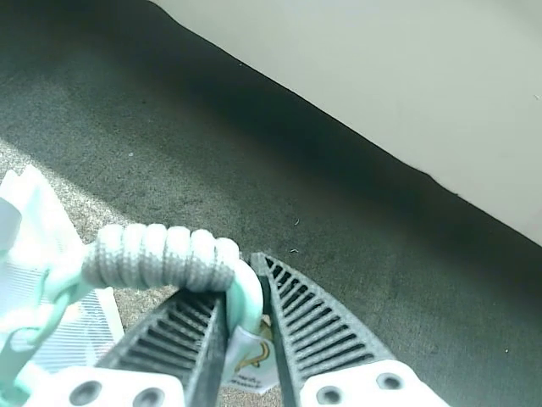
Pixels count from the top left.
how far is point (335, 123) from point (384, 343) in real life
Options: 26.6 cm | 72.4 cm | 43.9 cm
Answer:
26.6 cm
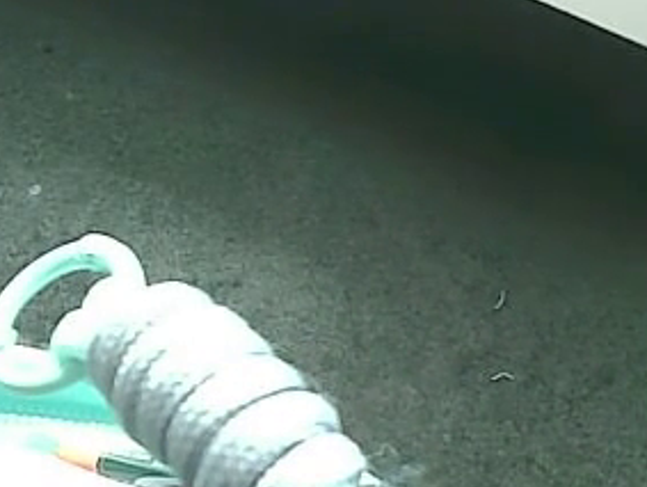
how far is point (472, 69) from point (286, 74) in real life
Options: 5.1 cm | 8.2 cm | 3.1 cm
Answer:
8.2 cm
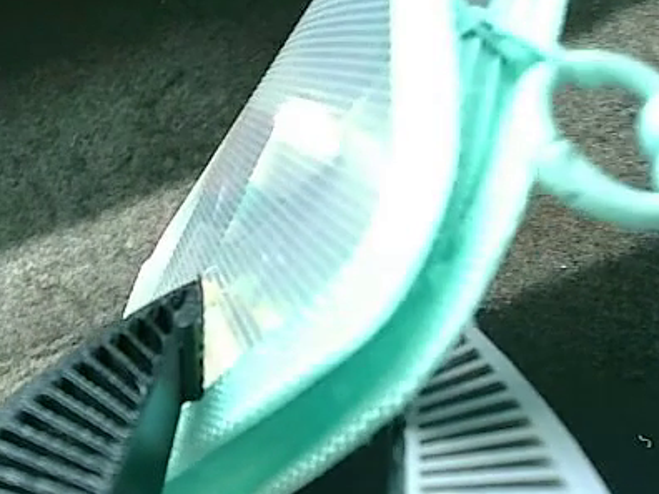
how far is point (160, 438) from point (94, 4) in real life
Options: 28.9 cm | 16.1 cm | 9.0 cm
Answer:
28.9 cm
